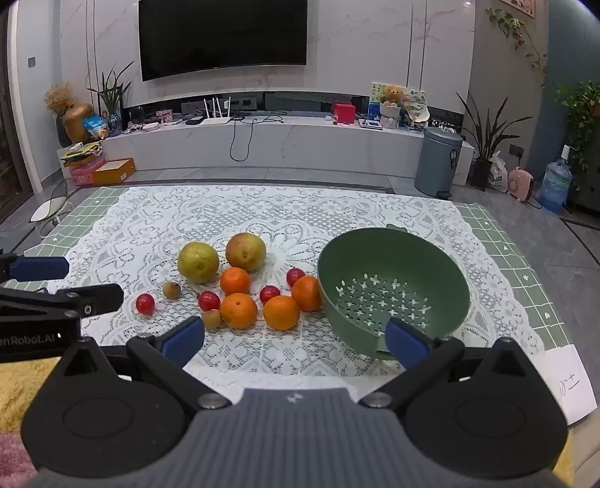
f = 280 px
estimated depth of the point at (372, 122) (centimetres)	175
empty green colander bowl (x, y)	(394, 291)
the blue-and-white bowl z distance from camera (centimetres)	no blue-and-white bowl visible
